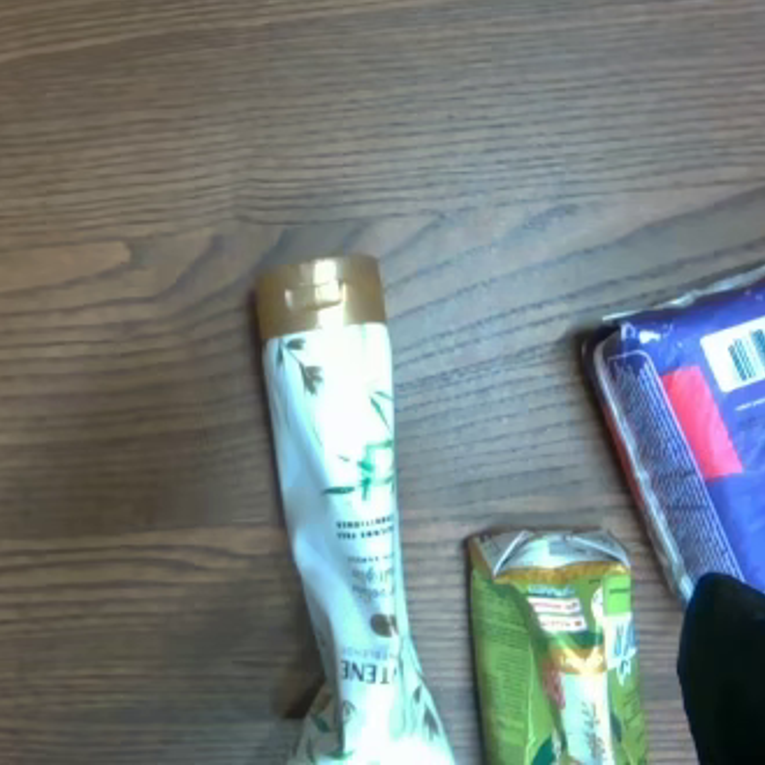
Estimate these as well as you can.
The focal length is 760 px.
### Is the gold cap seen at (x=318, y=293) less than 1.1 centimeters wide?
no

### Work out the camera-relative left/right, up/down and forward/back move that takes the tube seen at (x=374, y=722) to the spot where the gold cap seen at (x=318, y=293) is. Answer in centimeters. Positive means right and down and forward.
(-1.7, -14.3, 2.0)

